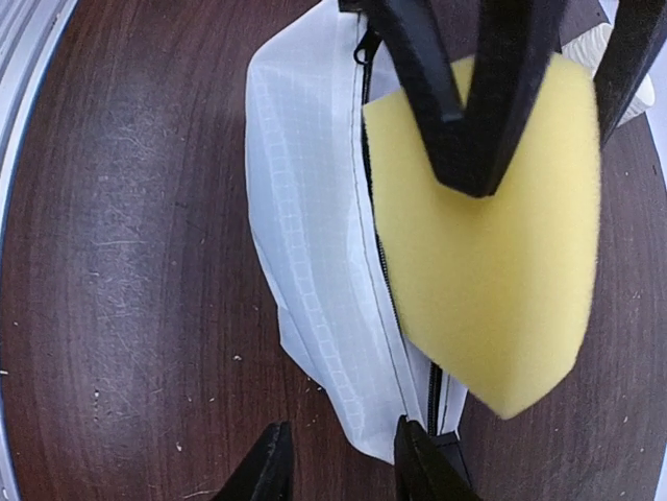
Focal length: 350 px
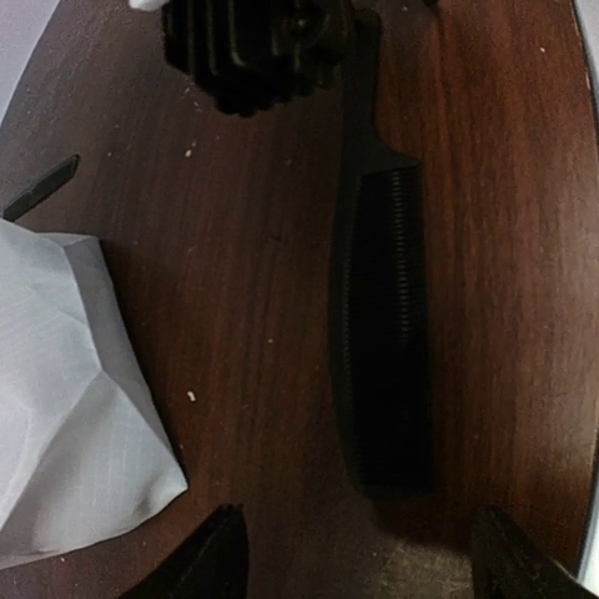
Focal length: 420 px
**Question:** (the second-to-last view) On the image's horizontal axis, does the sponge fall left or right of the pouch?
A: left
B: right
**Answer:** B

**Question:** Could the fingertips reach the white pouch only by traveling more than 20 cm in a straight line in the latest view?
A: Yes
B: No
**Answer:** B

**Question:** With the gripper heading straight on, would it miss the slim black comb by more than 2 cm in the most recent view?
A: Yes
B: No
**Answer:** A

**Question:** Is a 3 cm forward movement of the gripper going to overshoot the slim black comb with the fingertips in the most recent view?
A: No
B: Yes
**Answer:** A

